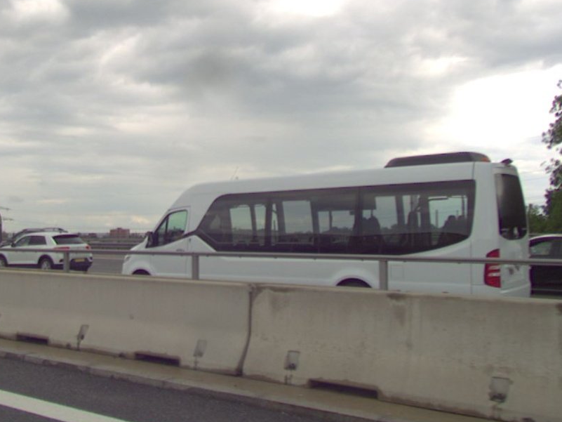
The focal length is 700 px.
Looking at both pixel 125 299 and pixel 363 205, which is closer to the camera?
pixel 125 299

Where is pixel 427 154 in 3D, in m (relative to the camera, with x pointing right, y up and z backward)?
(2.35, 0.91, -12.39)

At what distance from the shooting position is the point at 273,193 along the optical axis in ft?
45.1

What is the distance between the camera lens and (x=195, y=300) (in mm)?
6863

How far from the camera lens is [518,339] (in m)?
5.38

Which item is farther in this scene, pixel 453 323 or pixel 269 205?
pixel 269 205

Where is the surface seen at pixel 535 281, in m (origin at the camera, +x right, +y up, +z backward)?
(3.69, -1.02, -11.41)

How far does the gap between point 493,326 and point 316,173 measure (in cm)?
806

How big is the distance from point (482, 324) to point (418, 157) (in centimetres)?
721

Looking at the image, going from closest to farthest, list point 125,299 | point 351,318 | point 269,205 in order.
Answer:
point 351,318, point 125,299, point 269,205

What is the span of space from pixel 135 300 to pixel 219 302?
1.12 meters

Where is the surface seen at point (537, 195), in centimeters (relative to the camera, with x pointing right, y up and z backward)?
(375, 22, -1156)

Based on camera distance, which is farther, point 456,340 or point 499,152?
point 499,152

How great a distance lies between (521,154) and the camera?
1177 centimetres

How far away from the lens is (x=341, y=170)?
13050 millimetres

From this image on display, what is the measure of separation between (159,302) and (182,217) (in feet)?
25.7

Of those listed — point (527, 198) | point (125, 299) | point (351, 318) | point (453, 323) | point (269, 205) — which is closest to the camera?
point (453, 323)

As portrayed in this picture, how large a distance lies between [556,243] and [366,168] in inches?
124

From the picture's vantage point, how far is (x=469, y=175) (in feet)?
39.0

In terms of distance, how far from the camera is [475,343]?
18.1ft

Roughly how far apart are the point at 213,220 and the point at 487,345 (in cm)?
932

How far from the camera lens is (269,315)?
641 cm

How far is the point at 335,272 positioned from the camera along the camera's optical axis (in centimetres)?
1286
